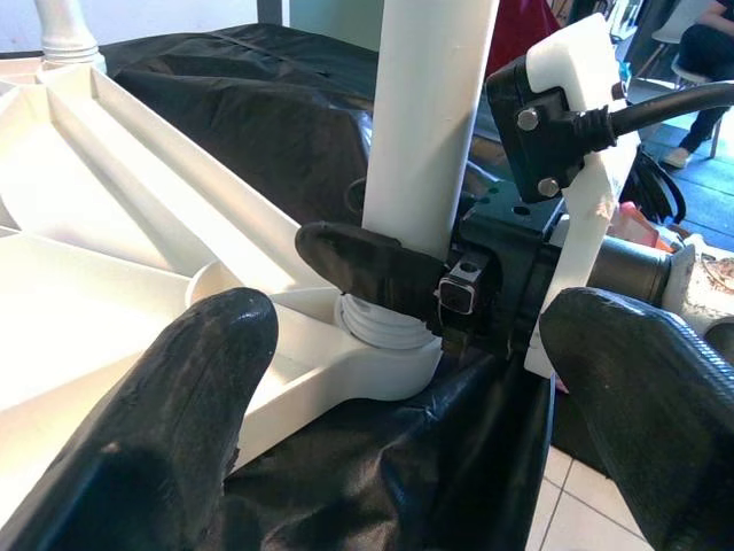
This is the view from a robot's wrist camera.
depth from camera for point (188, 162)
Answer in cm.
32.5 cm
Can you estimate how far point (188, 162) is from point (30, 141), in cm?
12.8 cm
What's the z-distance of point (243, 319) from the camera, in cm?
8.4 cm
